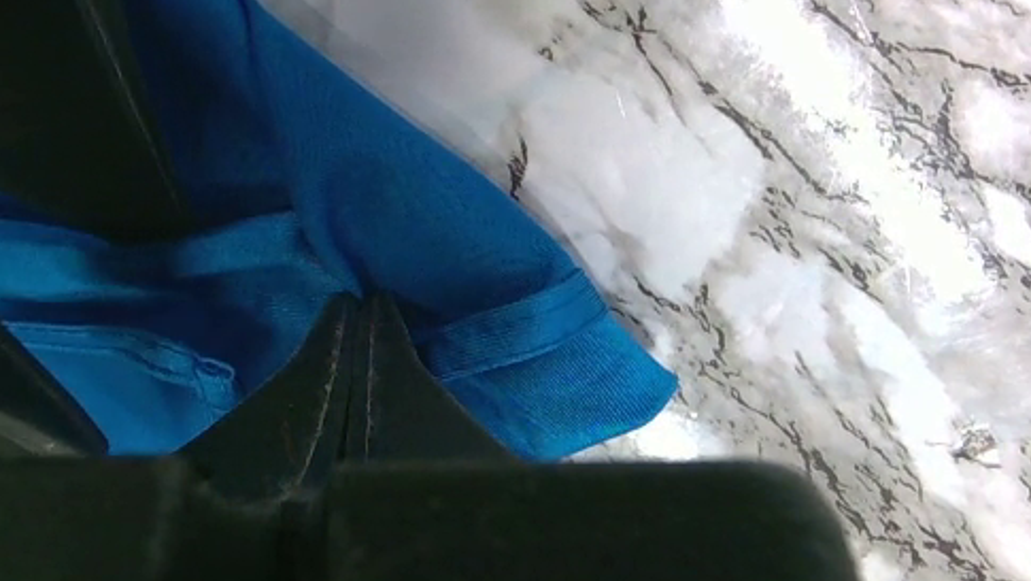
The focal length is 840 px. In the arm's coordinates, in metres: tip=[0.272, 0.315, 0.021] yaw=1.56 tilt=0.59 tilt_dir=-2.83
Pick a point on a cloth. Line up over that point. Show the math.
Cloth: pixel (322, 198)
Going straight down, the gripper lands at: (373, 296)
Offset right in the picture ≈ -0.005 m
Offset up in the picture ≈ 0.022 m
Picture right, in the arm's axes = (cos(yaw), sin(yaw)) = (cos(1.56), sin(1.56)) = (0.011, 1.000)
Picture up, in the arm's axes = (-sin(yaw), cos(yaw)) = (-1.000, 0.011)
Move = offset right × picture right + offset up × picture up = -0.005 × (0.011, 1.000) + 0.022 × (-1.000, 0.011) = (-0.022, -0.005) m
Target = tip + move = (0.272, 0.315) + (-0.022, -0.005) = (0.250, 0.310) m
Length of the move = √((-0.022)² + (-0.005)²) = 0.023 m
Lined up before the move (within 0.02 m)? 0.023 ≥ 0.02, so no
